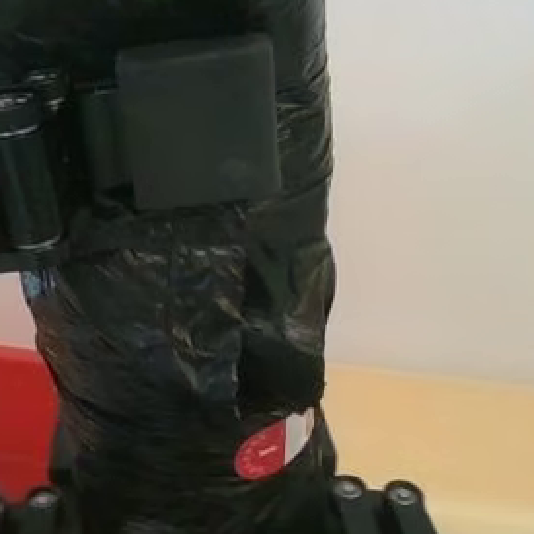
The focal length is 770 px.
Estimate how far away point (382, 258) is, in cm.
45.5
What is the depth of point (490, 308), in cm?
45.4
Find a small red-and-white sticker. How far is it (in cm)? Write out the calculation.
Location: (267, 449)
Opposite edges: (235, 471), (312, 424)
Span in pixels = √((312 - 235)² + (471 - 424)²) = 90 px
Real span ≈ 1.5 cm
Depth = focal length × real span / span in pixels = 770 × 1.5 / 90 = 12.8 cm
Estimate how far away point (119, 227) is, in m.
0.099
